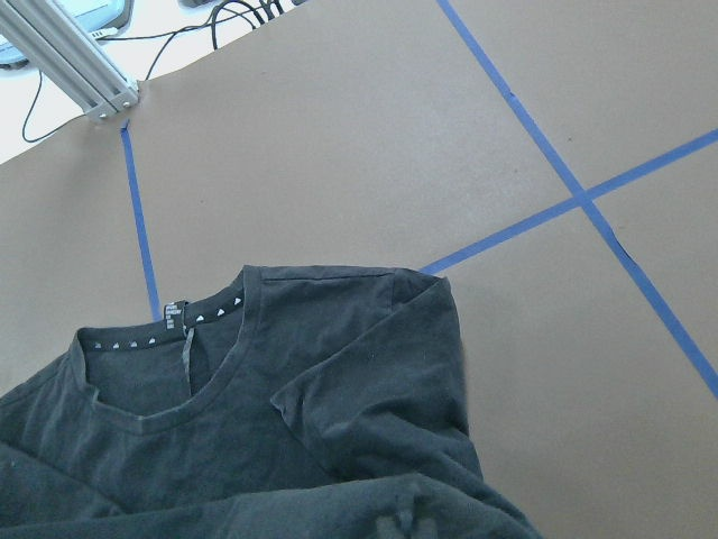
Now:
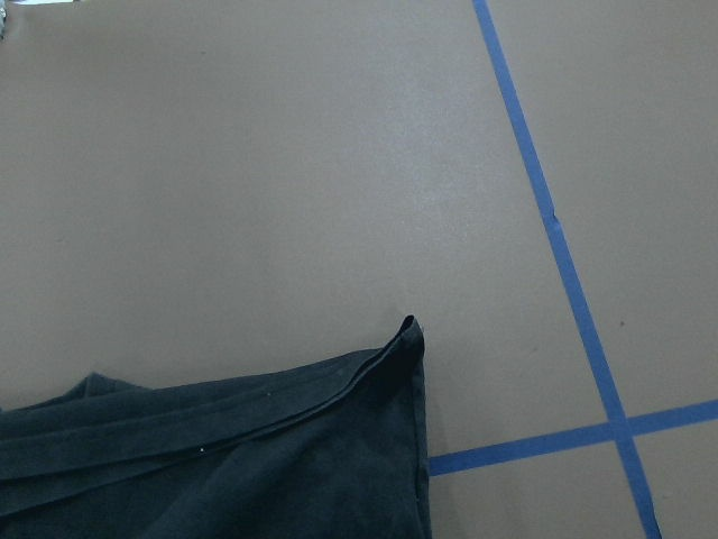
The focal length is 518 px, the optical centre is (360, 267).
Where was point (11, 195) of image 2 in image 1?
[166, 185]
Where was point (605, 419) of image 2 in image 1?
[570, 195]
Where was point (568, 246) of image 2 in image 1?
[524, 106]
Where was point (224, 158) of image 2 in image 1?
[291, 126]
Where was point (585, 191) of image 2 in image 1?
[528, 72]
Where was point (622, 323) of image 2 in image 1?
[569, 139]
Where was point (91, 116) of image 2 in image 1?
[203, 128]
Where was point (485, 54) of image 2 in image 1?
[444, 16]
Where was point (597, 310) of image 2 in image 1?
[551, 136]
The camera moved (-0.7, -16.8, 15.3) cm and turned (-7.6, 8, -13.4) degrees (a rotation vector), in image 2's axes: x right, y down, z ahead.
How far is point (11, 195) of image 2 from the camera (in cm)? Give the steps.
Same point in image 1: (166, 185)
Lens distortion: small
Corrected for the turn = (166, 185) rotated by (7.6, -8, 13.4) degrees = (106, 48)
Parallax in y = 48 - 195 = -147 px
Pixels from centre = 48 - 267 = -219 px
Depth = (focal length * move down - pixels from centre * move ahead) / parallax = (518 * (-16.8) - (-219) * 15.3) / (-147) = (-8702.4 - (-3350.7)) / (-147) = -5351.7 / (-147) = 36.4 cm
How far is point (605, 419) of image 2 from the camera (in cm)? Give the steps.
Same point in image 1: (570, 195)
Lens distortion: small
Corrected for the turn = (570, 195) rotated by (7.6, -8, 13.4) degrees = (512, 171)
Parallax in y = 171 - 419 = -248 px
Pixels from centre = 171 - 267 = -96 px
Depth = (focal length * move down - pixels from centre * move ahead) / parallax = (518 * (-16.8) - (-96) * 15.3) / (-248) = (-8702.4 - (-1468.8)) / (-248) = -7233.6 / (-248) = 29.2 cm
